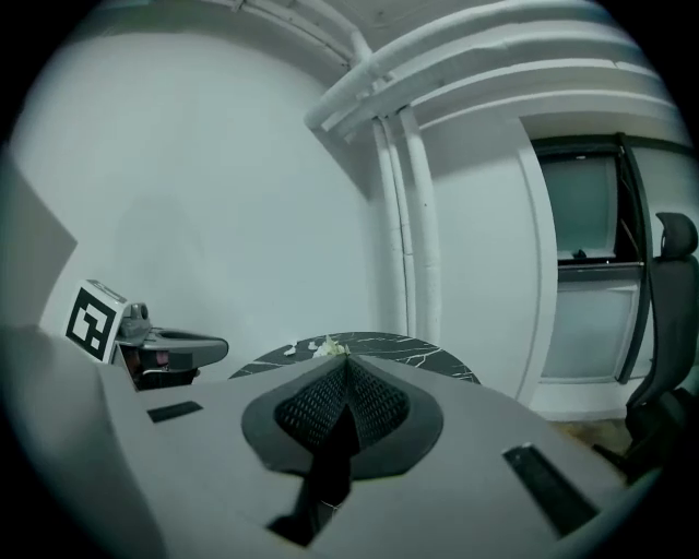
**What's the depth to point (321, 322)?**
approximately 87.7 cm

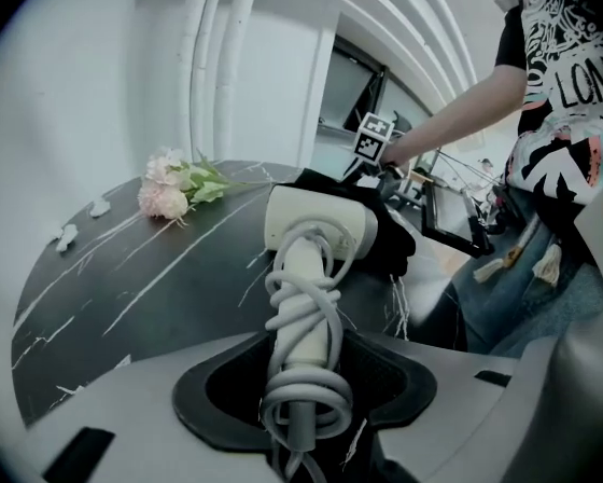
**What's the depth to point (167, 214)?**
approximately 20.1 cm

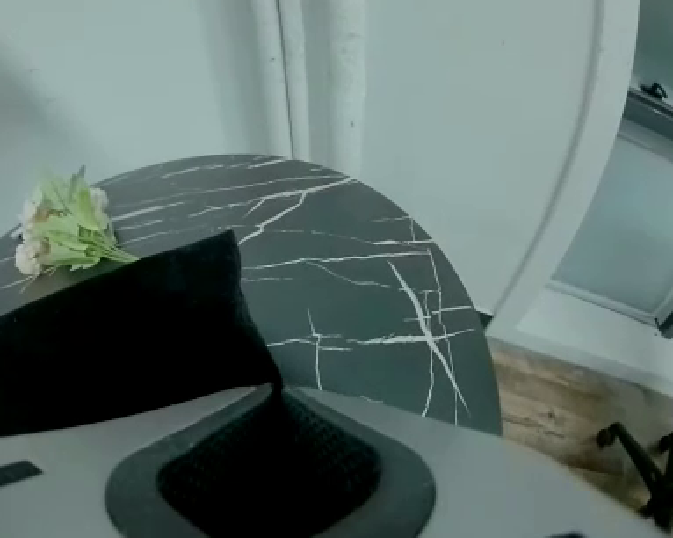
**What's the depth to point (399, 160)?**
approximately 70.6 cm

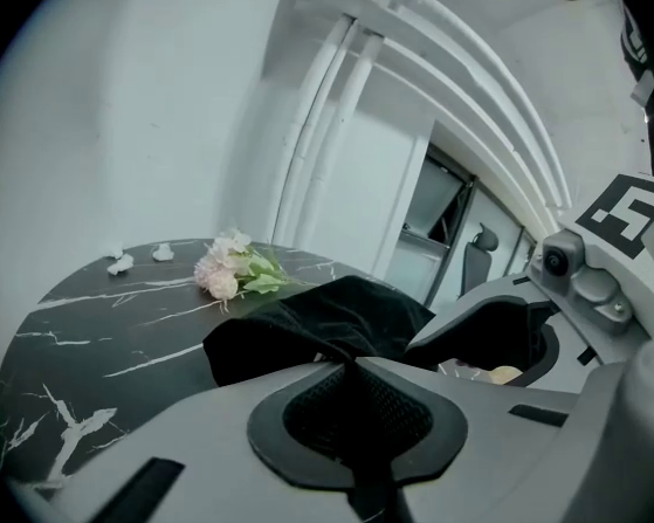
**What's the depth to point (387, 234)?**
approximately 116.2 cm

